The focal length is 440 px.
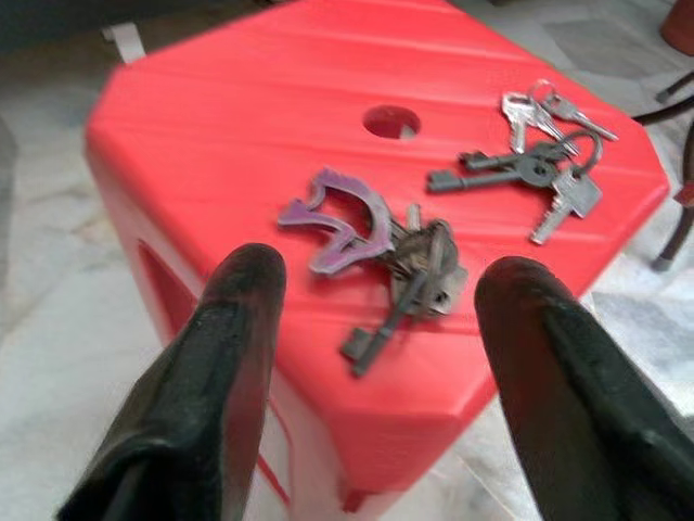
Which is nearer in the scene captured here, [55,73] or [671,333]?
[671,333]

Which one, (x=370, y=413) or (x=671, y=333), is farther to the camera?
(x=671, y=333)

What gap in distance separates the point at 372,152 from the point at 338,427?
0.131 metres

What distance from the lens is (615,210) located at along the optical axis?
216 millimetres

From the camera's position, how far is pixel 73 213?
2.319ft

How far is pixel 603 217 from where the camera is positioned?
0.212 metres

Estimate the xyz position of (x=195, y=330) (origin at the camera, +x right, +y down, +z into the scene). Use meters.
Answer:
(-0.024, 0.011, 0.065)

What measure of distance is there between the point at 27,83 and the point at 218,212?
0.933 m

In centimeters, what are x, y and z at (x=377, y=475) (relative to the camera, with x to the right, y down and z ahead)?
(1.0, 8.3, 16.5)

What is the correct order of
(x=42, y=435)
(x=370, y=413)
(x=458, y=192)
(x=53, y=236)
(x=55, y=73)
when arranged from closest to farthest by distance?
1. (x=370, y=413)
2. (x=458, y=192)
3. (x=42, y=435)
4. (x=53, y=236)
5. (x=55, y=73)

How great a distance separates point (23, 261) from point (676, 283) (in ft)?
3.500

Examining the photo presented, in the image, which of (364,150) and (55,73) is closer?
(364,150)

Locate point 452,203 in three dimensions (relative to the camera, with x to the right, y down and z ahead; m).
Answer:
(0.047, -0.026, 0.205)

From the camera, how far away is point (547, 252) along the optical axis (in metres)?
0.196

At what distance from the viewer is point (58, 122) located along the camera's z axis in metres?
0.813

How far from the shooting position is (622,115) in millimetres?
259

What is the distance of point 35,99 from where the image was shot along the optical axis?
0.832m

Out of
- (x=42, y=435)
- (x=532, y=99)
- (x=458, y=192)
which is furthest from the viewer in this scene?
(x=42, y=435)

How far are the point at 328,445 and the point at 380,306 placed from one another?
0.056 m

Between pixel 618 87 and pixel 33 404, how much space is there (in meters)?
1.275

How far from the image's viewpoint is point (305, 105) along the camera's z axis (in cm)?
23.5

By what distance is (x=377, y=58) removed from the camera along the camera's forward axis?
0.267 meters

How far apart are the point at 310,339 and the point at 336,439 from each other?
3.7cm
